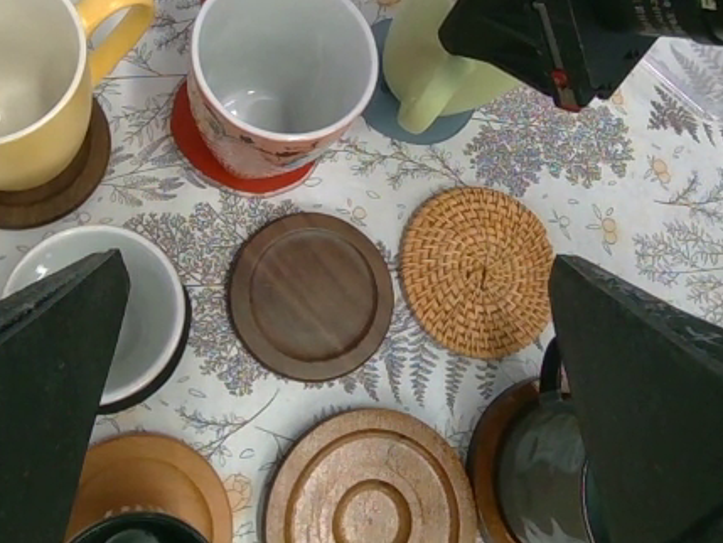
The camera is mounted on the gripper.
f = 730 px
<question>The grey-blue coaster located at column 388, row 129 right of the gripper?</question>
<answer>Yes.</answer>
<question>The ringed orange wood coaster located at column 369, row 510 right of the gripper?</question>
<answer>Yes.</answer>
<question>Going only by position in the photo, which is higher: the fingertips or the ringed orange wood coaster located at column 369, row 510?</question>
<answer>The fingertips.</answer>
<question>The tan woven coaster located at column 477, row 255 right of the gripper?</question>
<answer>Yes.</answer>
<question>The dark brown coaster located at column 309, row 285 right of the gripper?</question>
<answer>No.</answer>
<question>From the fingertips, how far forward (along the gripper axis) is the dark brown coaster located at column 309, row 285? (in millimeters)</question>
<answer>124mm.</answer>
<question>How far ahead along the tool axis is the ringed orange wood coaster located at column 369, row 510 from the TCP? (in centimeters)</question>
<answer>2.5cm.</answer>
